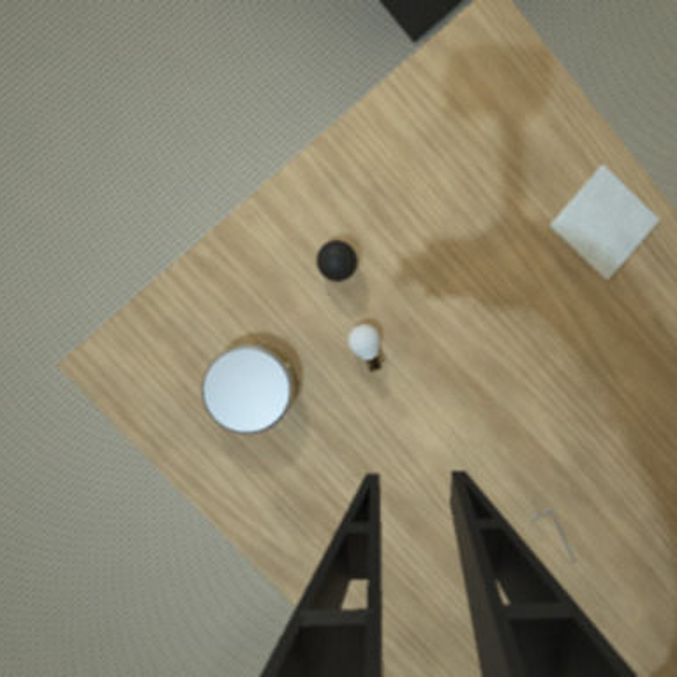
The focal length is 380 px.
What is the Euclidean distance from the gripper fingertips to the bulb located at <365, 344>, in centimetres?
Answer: 24.1
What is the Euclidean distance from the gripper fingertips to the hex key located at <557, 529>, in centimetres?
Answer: 37.3
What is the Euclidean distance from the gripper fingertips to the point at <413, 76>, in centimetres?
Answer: 41.0
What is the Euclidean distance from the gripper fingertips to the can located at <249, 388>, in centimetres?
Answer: 26.3
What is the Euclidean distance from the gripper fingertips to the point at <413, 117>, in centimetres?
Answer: 38.1
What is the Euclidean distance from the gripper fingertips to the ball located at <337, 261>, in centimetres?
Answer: 25.9
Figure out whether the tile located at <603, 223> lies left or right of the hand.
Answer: right
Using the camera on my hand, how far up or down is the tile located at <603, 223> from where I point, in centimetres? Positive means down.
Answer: -4.4
